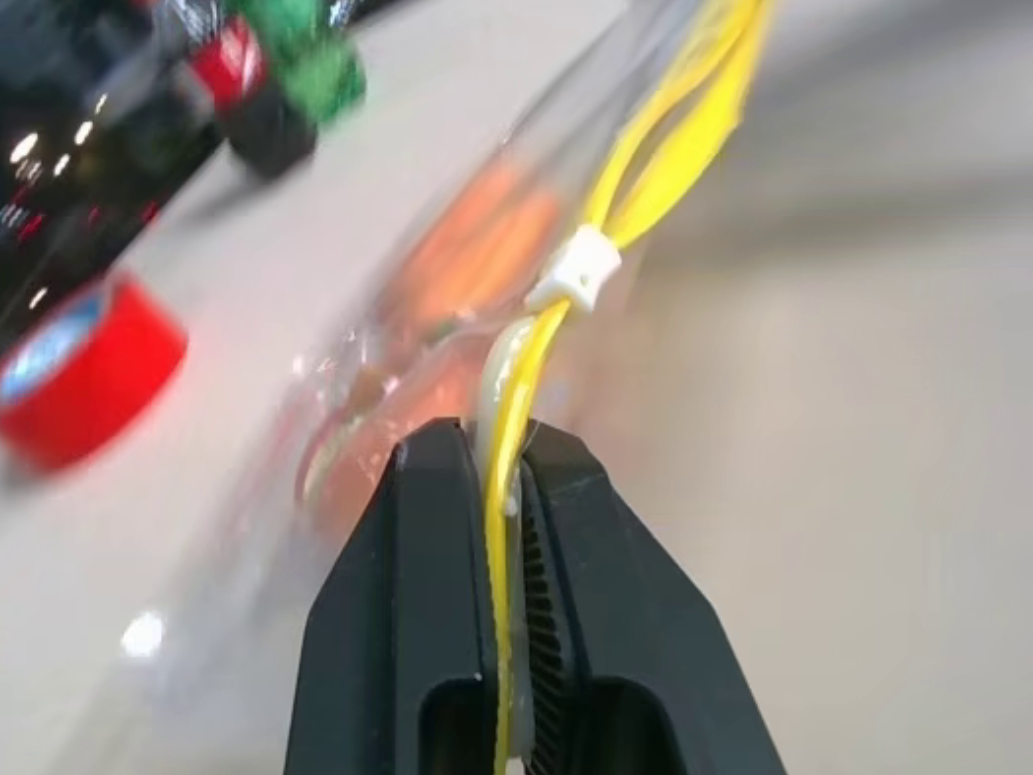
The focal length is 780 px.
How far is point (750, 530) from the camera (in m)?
0.143
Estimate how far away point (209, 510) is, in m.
0.264
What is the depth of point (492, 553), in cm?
7.7
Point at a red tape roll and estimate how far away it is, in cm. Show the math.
Location: (91, 368)
Opposite edges: (9, 447), (154, 303)
Size in the image = √((154 - 9)² + (447 - 303)²) = 204 px
Physical size ≈ 10.0 cm
Distance = focal length · physical size / size in the image = 780 · 10.0 / 204 = 38.2 cm
